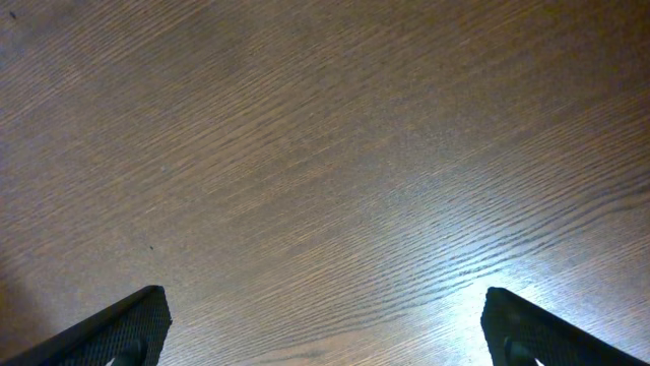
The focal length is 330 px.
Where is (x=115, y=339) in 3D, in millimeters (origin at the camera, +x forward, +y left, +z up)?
(72, 46, -35)

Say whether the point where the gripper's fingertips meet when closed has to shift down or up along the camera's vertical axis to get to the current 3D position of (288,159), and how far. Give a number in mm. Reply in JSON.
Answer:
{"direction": "up", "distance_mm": 52}

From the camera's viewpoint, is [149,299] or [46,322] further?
[46,322]

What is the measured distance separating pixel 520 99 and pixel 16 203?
1.267 ft

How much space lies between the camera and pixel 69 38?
231mm

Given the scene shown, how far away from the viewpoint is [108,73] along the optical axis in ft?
0.77

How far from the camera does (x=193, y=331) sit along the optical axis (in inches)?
10.64

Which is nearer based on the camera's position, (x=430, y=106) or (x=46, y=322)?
(x=430, y=106)

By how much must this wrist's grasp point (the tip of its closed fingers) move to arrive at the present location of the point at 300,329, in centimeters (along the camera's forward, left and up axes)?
(17.3, 1.8, -8.6)

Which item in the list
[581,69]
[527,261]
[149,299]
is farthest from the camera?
[527,261]

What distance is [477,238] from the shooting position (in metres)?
0.25

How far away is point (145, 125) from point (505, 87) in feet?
0.86

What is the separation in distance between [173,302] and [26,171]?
0.491 ft

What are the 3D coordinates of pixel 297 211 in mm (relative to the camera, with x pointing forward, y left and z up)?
(251, 19, -23)

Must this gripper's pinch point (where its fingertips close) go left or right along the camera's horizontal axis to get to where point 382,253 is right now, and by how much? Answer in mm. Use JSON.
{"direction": "right", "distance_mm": 47}

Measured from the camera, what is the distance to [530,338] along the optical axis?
73 millimetres

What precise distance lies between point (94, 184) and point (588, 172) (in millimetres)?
370

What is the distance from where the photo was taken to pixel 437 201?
24.7 cm

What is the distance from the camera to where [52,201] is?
25.3cm

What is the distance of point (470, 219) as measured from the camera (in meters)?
0.25

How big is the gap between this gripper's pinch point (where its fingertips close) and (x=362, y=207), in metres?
0.16

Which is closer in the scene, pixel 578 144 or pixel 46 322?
pixel 578 144

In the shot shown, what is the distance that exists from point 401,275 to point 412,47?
6.66 inches

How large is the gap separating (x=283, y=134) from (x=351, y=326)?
162mm

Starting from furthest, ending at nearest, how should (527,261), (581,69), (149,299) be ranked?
(527,261)
(581,69)
(149,299)

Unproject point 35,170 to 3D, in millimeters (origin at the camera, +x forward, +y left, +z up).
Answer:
(249, 219, 9)

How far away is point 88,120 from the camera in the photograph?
0.792ft
